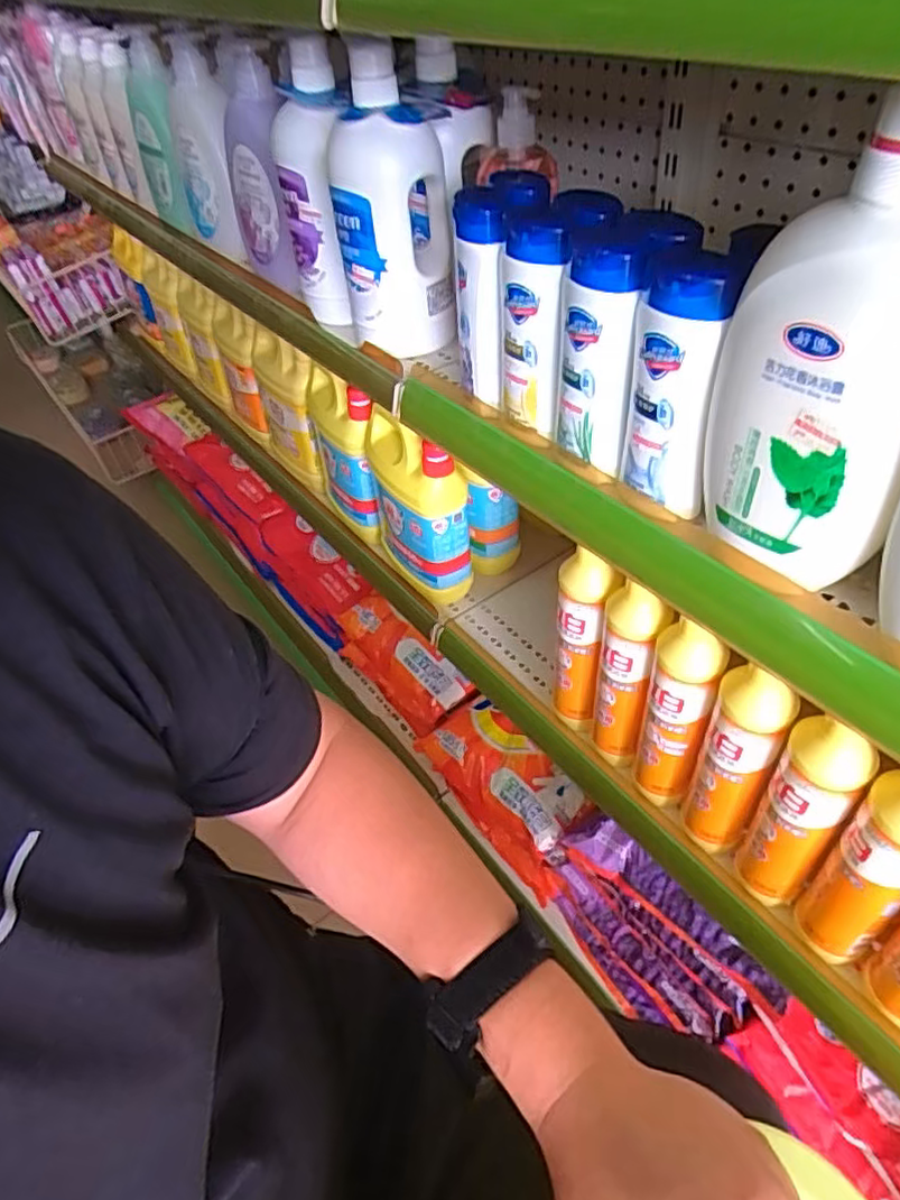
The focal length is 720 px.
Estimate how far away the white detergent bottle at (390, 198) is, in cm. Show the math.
Edge pixels: (368, 37), (409, 359)
Real span ≈ 27.3 cm
Span in the image = sqrt((409 - 368)^2 + (359 - 37)^2) = 325 px
Depth = focal length * real span / span in the image = 720 * 27.3 / 325 = 60.5 cm
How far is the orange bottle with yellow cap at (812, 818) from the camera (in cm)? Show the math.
Edge pixels: (849, 727), (744, 886)
Real span ≈ 13.9 cm
Span in the image = sqrt((849 - 744)^2 + (886 - 727)^2) = 191 px
Depth = focal length * real span / span in the image = 720 * 13.9 / 191 = 52.4 cm
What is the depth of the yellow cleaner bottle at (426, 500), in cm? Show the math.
Edge pixels: (407, 428), (436, 607)
Real span ≈ 20.8 cm
Span in the image = sqrt((436 - 407)^2 + (607 - 428)^2) = 181 px
Depth = focal length * real span / span in the image = 720 * 20.8 / 181 = 82.7 cm
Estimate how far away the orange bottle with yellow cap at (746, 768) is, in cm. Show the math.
Edge pixels: (771, 674), (695, 842)
Real span ≈ 14.3 cm
Span in the image = sqrt((771 - 695)^2 + (842 - 674)^2) = 184 px
Depth = focal length * real span / span in the image = 720 * 14.3 / 184 = 56.0 cm
